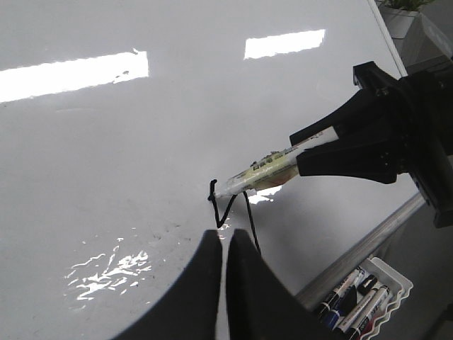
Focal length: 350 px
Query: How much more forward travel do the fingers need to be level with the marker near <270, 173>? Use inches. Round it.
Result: 6 inches from the fingertips.
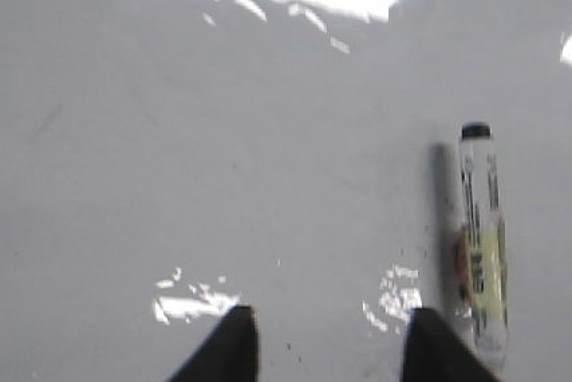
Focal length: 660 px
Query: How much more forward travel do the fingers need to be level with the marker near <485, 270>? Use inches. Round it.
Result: 7 inches from the fingertips.
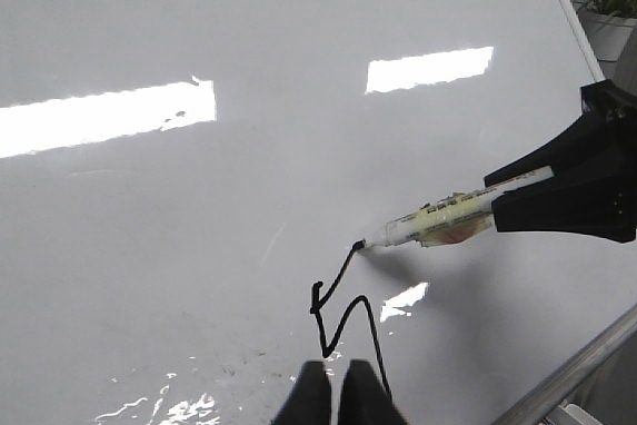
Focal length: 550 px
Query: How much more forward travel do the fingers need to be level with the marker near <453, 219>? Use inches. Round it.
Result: 8 inches from the fingertips.
